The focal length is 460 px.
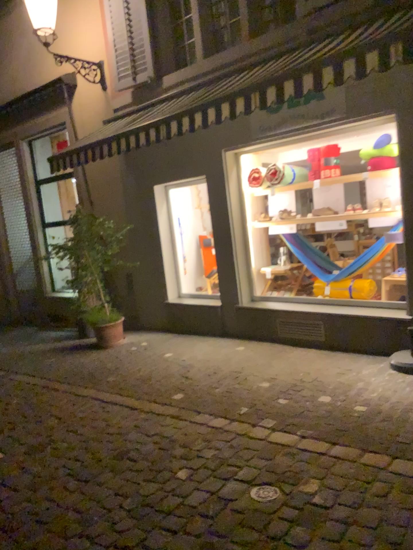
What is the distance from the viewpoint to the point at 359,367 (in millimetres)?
4363

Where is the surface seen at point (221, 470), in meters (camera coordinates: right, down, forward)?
(0.10, 1.30, 2.98)

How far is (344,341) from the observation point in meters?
4.97

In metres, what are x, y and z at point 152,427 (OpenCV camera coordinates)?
(-0.43, 1.30, 3.76)

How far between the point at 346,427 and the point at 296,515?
40.1 inches

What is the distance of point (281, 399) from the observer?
12.9 ft

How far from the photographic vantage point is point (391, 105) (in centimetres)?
435

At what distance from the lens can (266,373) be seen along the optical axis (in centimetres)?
456

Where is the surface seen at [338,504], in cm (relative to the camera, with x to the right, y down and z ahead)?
(72, 128, 250)

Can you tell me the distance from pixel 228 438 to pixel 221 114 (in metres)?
2.75

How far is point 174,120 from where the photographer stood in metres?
4.60

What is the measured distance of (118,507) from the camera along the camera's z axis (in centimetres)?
272

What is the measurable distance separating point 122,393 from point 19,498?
175 centimetres

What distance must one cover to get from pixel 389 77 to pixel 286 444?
3.36 metres

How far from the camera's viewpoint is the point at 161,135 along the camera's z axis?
4.80 metres

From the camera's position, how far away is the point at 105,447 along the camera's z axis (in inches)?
139

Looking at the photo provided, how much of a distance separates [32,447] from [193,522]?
1806mm
